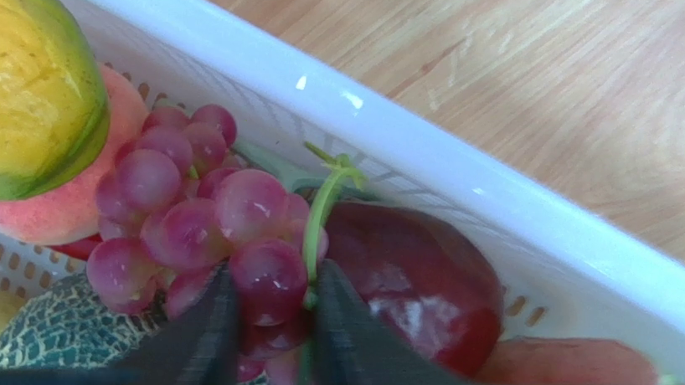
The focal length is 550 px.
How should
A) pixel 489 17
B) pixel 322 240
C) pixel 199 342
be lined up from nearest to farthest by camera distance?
pixel 199 342
pixel 322 240
pixel 489 17

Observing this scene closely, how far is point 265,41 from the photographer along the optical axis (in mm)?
132

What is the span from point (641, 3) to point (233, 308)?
199 millimetres

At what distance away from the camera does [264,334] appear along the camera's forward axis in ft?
0.407

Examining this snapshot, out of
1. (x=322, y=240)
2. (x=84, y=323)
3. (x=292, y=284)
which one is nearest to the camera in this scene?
(x=292, y=284)

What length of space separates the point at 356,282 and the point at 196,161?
0.212ft

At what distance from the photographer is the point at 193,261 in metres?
0.128

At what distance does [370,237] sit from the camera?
0.182m

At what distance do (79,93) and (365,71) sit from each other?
0.428 ft

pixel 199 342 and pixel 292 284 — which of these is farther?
pixel 292 284

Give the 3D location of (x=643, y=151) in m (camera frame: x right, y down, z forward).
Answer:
(0.120, -0.016, 0.232)

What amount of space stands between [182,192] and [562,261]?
0.099m

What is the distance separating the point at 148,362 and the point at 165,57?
105mm

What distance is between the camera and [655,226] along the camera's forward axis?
0.782 ft

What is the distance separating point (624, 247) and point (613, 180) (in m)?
0.112

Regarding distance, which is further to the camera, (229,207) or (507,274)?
(507,274)

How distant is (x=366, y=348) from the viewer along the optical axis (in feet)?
0.287

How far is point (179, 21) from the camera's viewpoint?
13.1cm

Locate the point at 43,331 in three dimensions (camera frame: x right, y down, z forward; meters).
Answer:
(-0.096, 0.045, 0.164)

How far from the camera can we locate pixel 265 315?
12.1 centimetres

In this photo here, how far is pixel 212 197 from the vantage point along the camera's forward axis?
0.460 feet

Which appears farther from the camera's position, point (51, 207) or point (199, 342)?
point (51, 207)

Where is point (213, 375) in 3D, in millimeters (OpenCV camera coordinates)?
(-21, 29, 84)
